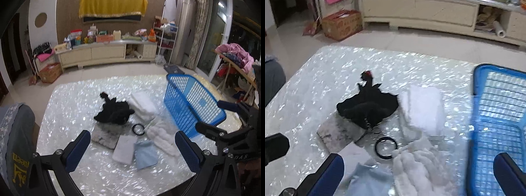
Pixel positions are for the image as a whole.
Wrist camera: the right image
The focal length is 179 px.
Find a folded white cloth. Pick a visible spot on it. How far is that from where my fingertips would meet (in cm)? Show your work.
Where the fingertips would meet: at (420, 151), depth ≈ 12.9 cm
Folded white cloth: at (422, 108), depth ≈ 35.5 cm
Ahead = object depth − fingertip depth = 35.5 − 12.9 = 22.6 cm
Right of the fingertips ≈ 0.5 cm
Down from the fingertips ≈ -2.4 cm
Total distance = √(ahead² + right² + down²) = √(22.6² + 0.5² + (-2.4)²) = 22.7 cm
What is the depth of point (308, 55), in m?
1.411
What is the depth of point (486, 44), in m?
1.528
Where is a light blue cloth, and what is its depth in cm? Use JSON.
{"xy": [368, 191], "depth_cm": 27.1}
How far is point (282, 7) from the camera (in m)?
2.542
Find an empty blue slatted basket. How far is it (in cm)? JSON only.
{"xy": [522, 146], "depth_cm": 32.7}
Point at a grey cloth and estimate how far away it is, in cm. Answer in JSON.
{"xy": [339, 131], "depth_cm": 34.9}
